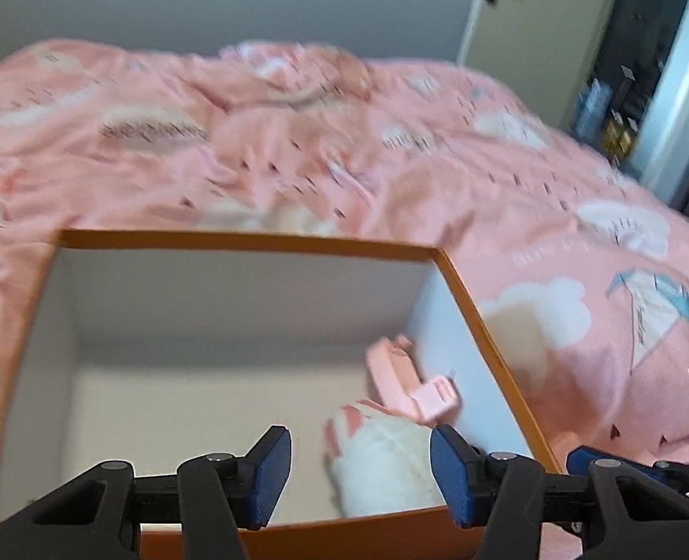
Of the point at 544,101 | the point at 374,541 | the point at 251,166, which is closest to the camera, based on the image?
the point at 374,541

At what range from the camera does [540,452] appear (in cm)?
25.2

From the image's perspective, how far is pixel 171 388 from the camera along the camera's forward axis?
357mm

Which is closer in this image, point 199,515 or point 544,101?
point 199,515

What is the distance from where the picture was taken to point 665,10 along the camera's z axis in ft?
9.14

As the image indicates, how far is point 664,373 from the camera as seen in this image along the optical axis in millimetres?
325

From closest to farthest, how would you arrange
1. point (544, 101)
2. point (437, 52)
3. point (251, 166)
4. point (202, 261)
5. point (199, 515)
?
1. point (199, 515)
2. point (202, 261)
3. point (251, 166)
4. point (437, 52)
5. point (544, 101)

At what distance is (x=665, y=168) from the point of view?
6.136ft

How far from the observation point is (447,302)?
36.2 cm

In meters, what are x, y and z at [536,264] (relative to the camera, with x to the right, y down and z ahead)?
(0.199, -0.019, 0.468)

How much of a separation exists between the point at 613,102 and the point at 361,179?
4.44 metres

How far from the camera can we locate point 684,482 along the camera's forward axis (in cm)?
17.3

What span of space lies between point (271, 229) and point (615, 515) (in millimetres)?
479

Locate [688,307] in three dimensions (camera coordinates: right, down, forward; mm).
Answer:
(322, 18, 365)

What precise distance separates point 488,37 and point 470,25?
0.12 metres

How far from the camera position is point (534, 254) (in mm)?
485

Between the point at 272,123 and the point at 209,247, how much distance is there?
0.45 m

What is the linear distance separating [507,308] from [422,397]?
5.73 inches

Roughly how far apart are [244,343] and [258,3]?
191.0cm

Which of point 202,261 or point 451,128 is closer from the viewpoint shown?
point 202,261

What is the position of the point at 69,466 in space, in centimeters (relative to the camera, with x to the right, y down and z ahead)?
(-19.9, 12.7, 28.1)

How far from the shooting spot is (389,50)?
2068 millimetres

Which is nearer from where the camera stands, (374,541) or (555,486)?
(555,486)
